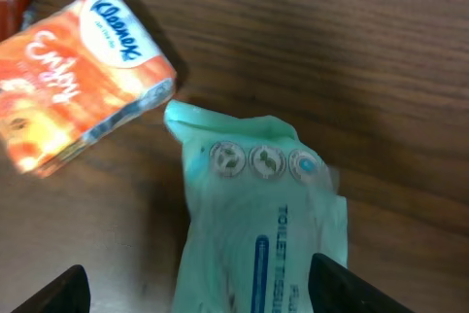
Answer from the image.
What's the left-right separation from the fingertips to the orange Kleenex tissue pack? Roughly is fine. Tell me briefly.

Estimate: 44 millimetres to the left.

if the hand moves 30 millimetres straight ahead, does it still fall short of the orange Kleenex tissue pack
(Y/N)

Y

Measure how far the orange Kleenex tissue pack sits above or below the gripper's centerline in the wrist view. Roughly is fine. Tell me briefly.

Approximately 55 millimetres up.

